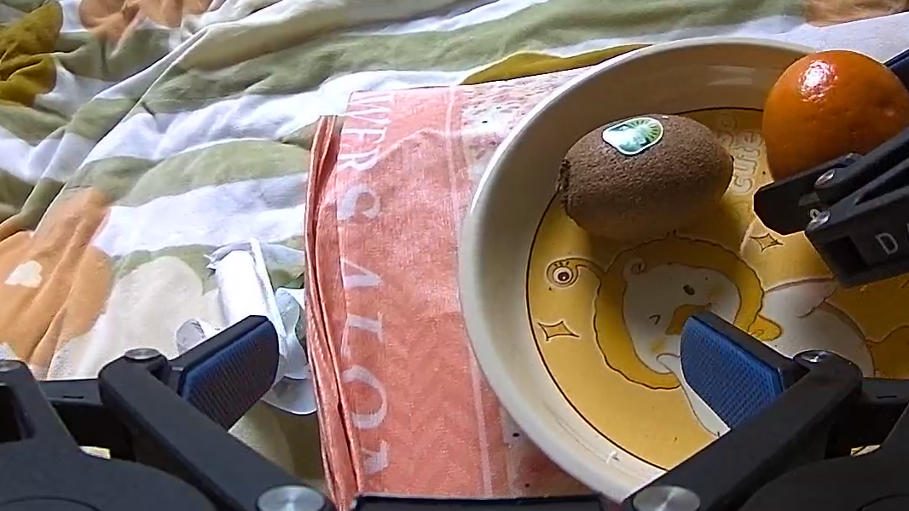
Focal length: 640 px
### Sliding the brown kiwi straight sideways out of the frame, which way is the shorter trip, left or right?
right

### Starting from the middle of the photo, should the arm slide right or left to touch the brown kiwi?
right

